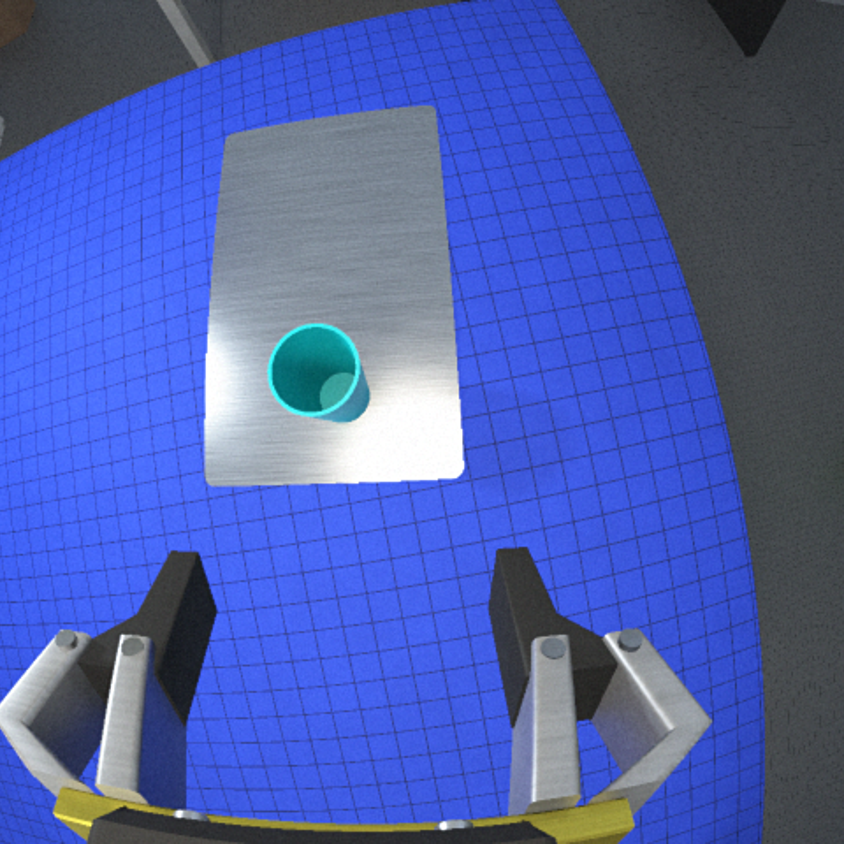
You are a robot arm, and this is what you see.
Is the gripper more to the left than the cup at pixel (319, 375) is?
no
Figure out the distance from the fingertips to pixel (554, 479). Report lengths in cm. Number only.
39.8
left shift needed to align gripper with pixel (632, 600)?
no
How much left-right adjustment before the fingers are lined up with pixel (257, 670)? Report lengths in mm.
left: 120
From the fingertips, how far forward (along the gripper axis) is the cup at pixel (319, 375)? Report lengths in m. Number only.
0.370
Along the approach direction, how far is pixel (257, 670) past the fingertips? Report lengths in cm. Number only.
22.4
